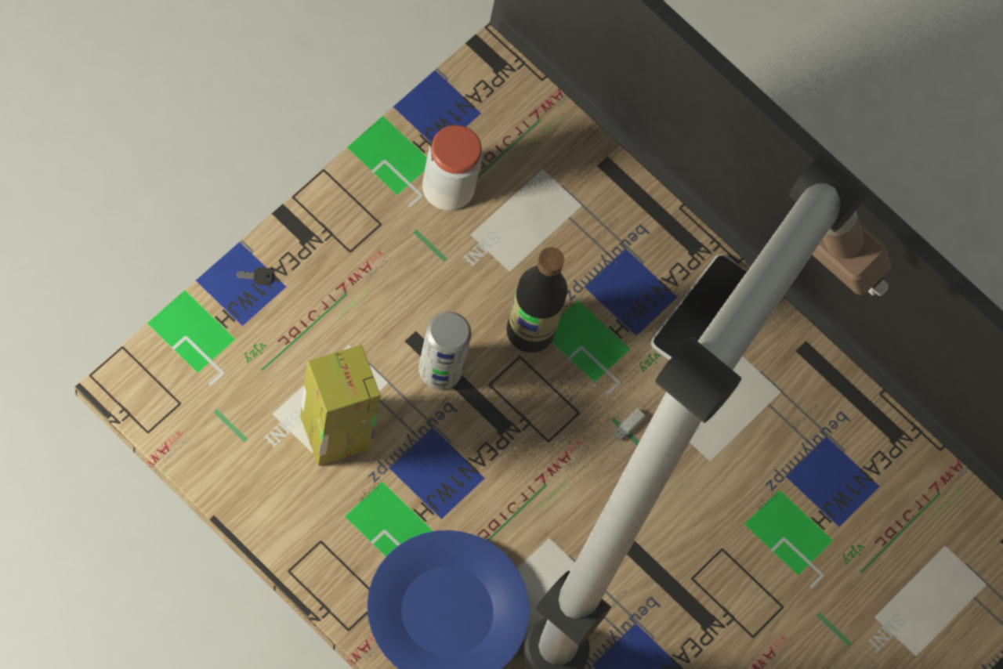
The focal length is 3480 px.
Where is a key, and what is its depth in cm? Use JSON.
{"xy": [258, 276], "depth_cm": 426.0}
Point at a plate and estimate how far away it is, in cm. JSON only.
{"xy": [447, 603], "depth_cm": 413.3}
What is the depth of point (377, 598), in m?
4.115
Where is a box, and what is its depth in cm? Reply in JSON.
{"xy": [339, 404], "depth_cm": 401.1}
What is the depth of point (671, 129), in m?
4.277
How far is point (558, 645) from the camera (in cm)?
401.6
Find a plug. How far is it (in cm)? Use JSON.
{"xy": [629, 424], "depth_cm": 423.3}
